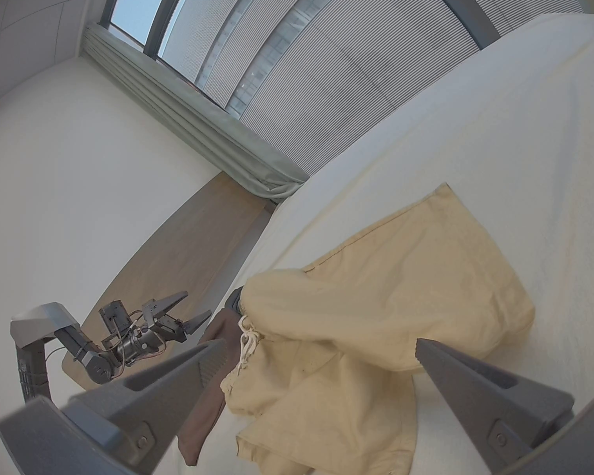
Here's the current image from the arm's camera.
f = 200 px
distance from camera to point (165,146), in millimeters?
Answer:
about 1215 mm
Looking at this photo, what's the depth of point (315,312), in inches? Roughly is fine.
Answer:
about 8 in
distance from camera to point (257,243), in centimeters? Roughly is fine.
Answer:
about 113 cm
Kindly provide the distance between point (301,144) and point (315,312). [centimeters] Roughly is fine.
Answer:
about 123 cm
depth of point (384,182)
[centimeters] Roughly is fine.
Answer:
about 40 cm
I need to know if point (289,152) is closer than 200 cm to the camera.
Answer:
yes
